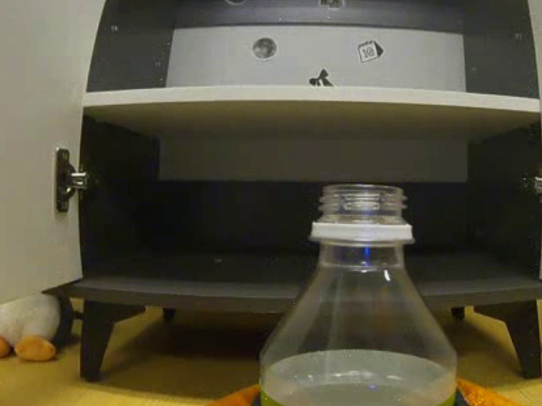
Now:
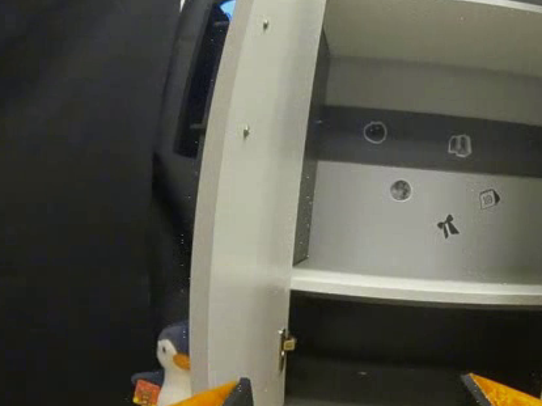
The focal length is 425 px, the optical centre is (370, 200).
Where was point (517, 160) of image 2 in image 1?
[403, 14]
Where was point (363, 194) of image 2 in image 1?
[222, 55]
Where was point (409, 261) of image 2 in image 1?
hidden
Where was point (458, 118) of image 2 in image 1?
out of view
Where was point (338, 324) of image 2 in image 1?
[201, 210]
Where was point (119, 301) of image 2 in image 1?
hidden
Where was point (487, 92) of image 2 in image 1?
out of view
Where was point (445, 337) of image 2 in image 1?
hidden
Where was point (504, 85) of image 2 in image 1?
out of view
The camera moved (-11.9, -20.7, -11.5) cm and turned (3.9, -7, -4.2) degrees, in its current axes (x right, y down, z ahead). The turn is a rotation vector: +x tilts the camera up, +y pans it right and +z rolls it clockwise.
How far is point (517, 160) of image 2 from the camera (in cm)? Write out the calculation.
In image 1: (403, 14)
Lens distortion: too large to triangulate
Depth by eye ≈ 74.4 cm
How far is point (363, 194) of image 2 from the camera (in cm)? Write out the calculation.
In image 1: (222, 55)
Lens distortion: too large to triangulate
Depth by eye ≈ 74.0 cm
